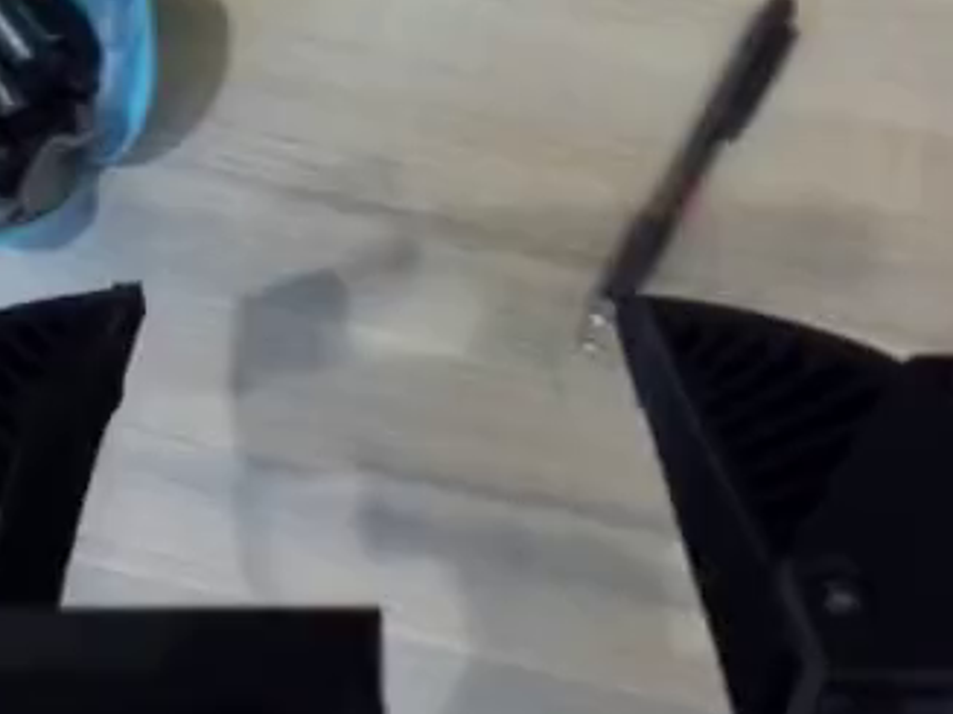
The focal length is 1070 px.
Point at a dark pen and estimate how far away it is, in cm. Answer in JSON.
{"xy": [767, 42], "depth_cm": 38.5}
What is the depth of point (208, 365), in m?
0.39
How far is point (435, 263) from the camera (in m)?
0.39
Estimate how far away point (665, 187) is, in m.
0.39
